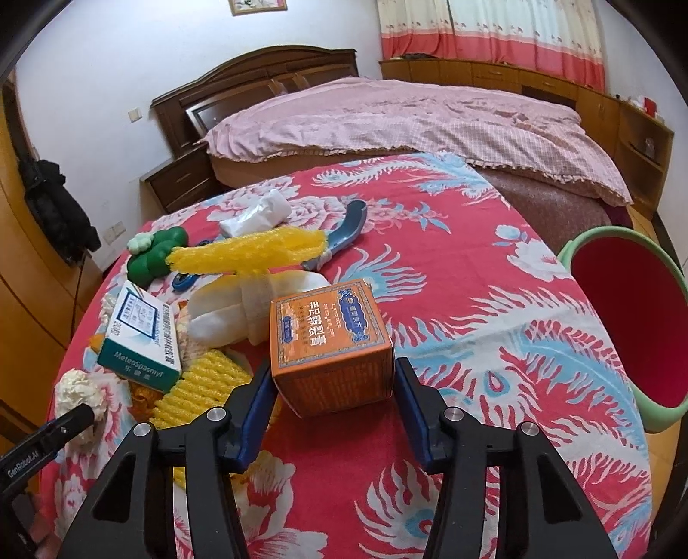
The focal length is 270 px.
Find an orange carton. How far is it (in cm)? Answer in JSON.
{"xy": [333, 343], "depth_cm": 10.1}
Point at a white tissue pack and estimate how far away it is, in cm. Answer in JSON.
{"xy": [258, 214], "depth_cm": 24.6}
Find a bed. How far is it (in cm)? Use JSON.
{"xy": [408, 115], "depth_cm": 68.3}
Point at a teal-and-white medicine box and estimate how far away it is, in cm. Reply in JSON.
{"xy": [137, 340], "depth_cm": 11.3}
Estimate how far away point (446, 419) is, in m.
0.072
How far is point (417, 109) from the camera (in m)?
0.863
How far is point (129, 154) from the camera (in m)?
1.179
